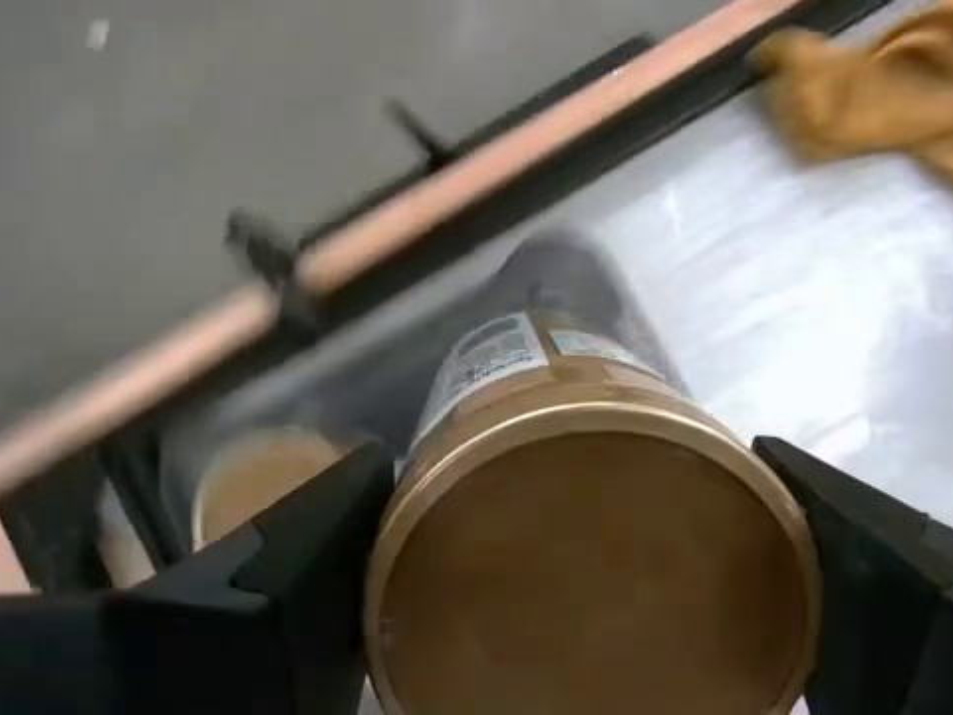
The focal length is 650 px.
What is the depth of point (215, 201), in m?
1.27
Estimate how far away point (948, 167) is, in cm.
31.7
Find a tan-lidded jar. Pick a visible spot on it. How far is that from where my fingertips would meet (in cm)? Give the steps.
Where the fingertips would meet: at (570, 475), depth ≈ 11.0 cm
Tan-lidded jar: at (592, 584), depth ≈ 8.0 cm
Forward = object depth − fingertip depth = 8.0 − 11.0 = -3.0 cm
Right of the fingertips ≈ 0.0 cm
Down from the fingertips ≈ 0.9 cm
Total distance = √(forward² + right² + down²) = √((-3.0)² + 0.0² + 0.9²) = 3.1 cm
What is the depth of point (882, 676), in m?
0.07
